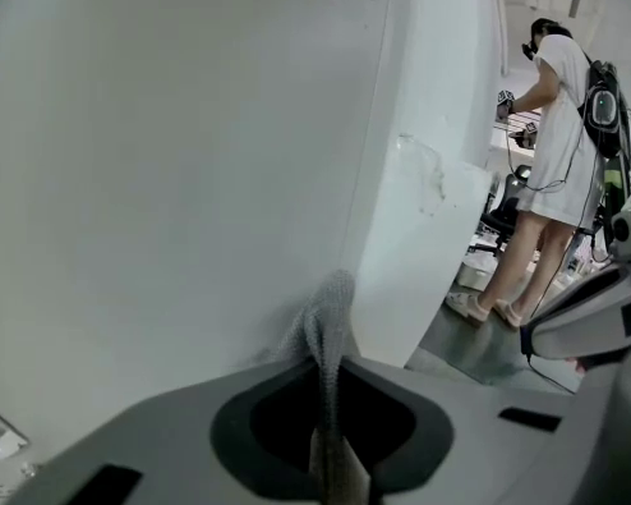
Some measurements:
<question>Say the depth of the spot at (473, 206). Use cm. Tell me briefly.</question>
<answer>The spot at (473, 206) appears at a camera distance of 10.2cm.</answer>
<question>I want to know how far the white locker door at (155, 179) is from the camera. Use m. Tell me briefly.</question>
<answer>Along the camera's viewing axis, the white locker door at (155, 179) is 0.044m out.</answer>
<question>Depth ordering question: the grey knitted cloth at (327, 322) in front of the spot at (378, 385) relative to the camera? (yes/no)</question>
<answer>No</answer>
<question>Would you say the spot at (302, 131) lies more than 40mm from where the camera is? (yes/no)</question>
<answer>Yes</answer>
